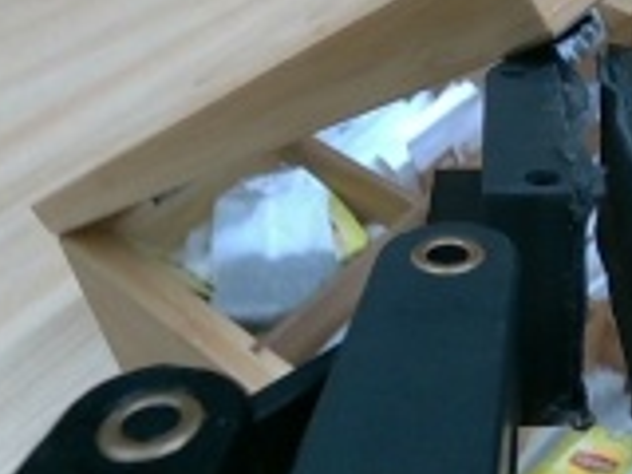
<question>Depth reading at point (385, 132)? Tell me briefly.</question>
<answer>Roughly 32.1 cm from the viewpoint.</answer>
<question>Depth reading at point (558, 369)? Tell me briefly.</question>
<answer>Roughly 8.5 cm from the viewpoint.</answer>
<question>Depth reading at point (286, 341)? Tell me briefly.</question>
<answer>Roughly 25.3 cm from the viewpoint.</answer>
